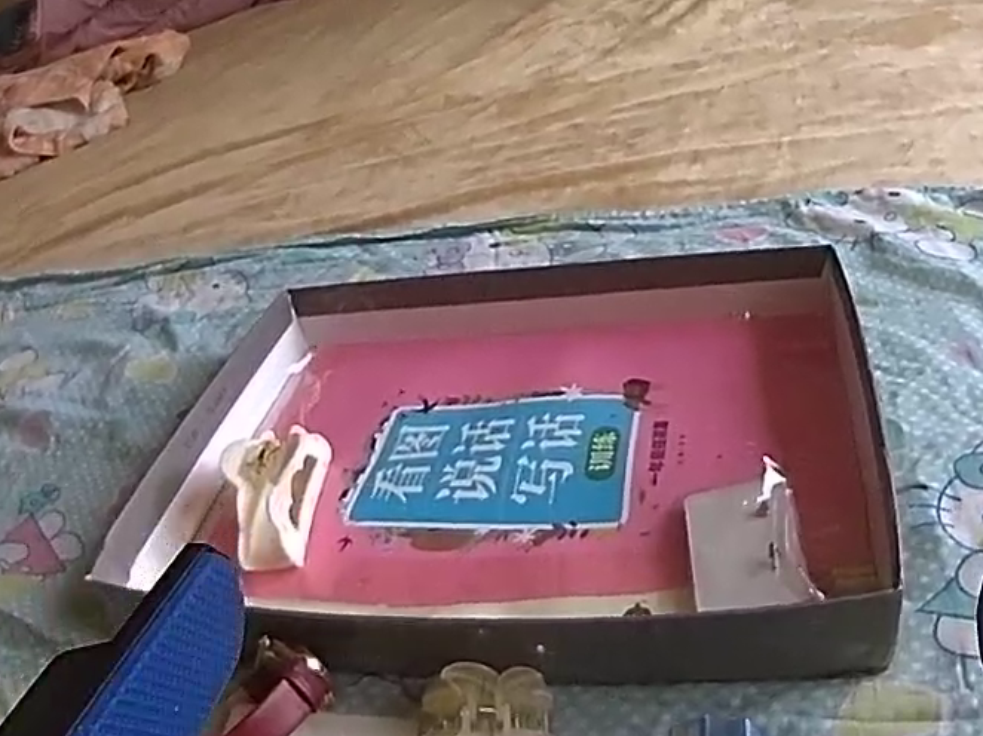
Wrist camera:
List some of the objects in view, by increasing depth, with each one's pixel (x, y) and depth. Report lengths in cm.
- clear plastic packet: [744, 542]; 31.9 cm
- white hair claw clip: [275, 481]; 34.8 cm
- pink book: [556, 468]; 37.8 cm

